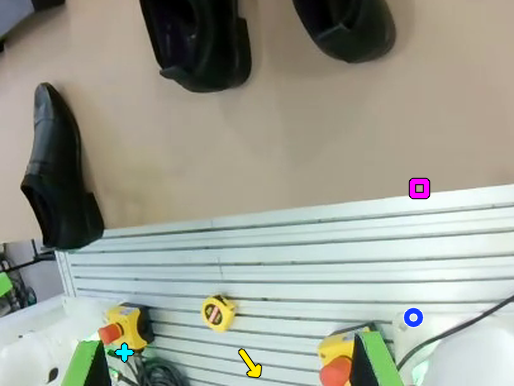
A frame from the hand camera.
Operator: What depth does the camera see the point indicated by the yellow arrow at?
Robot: Around 77.0 cm.
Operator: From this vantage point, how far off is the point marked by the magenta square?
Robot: Around 42.5 cm.
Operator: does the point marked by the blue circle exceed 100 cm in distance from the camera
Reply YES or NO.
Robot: NO.
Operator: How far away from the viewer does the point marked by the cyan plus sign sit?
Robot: Around 92.0 cm.
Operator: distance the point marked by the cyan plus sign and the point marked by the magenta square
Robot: Around 74.8 cm.
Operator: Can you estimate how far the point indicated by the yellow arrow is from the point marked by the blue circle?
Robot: Around 31.7 cm.
